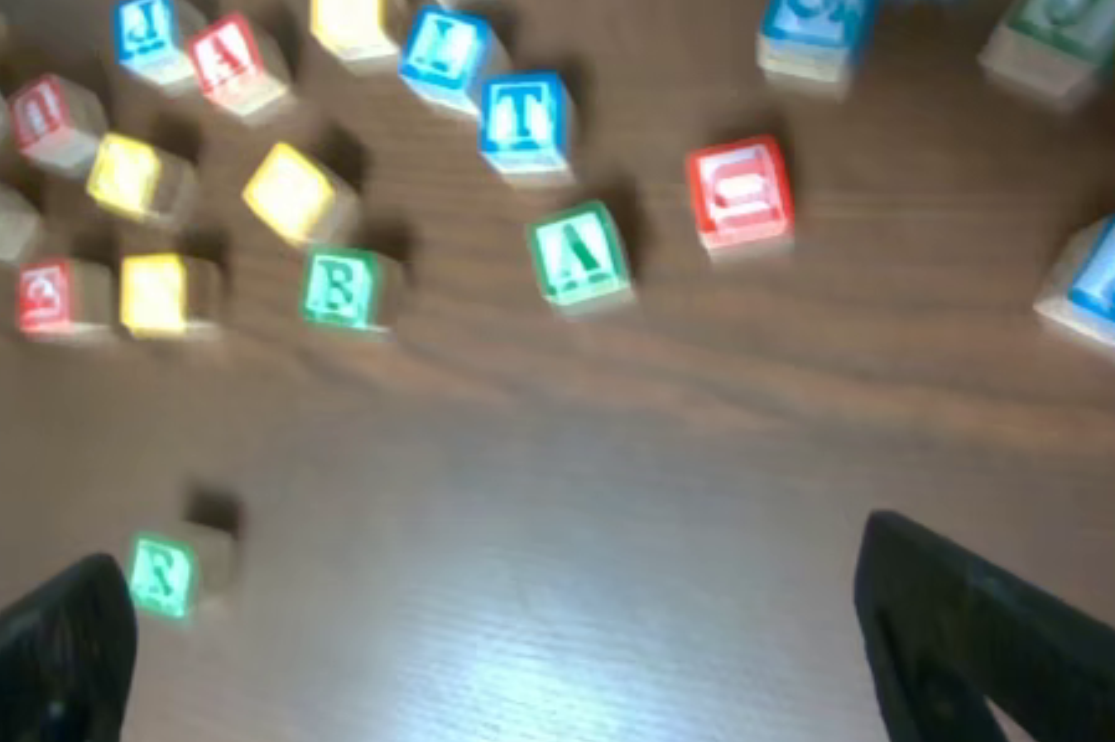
Query: How wide is the green block at pixel x=579, y=254 from the gripper's point of view, in millimeters? A rough figure will do. Format: JSON
Result: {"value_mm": 31}
Query: Camera-to-green block at pixel x=579, y=254 range, in millimeters? A rough figure will do. Format: JSON
Result: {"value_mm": 288}
Query: Measure the straight-line distance from the red-faced block at pixel x=733, y=172 to the green block at pixel x=579, y=254. I need it in millimeters. A rough figure will do. Format: JSON
Result: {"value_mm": 59}
